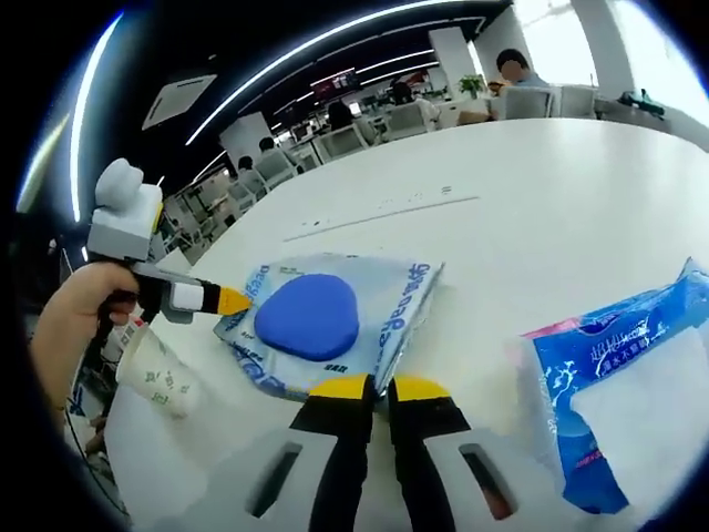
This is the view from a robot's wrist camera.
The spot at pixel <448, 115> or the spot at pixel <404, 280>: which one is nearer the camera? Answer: The spot at pixel <404, 280>
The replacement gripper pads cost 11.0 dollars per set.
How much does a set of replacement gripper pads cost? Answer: A set of replacement gripper pads costs 11.0 dollars.
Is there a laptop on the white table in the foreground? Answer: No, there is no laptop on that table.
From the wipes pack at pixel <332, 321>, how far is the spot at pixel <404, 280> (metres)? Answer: About 0.058 m
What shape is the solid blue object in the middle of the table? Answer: It is a rounded, roughly oval shape.
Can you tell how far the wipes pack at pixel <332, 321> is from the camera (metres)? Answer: About 0.160 m
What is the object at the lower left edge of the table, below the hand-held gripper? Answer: A paper cup
